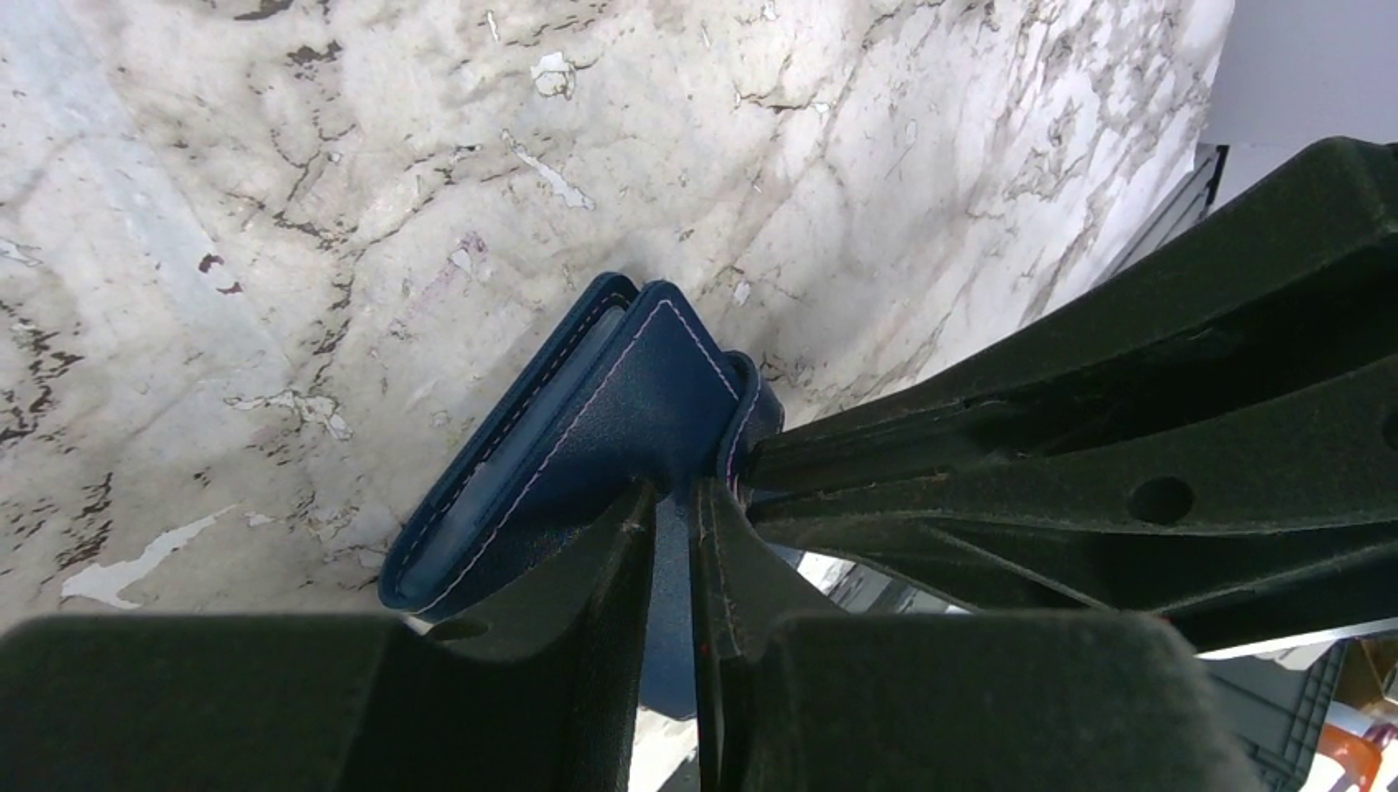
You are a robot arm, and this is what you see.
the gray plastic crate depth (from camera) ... 204cm
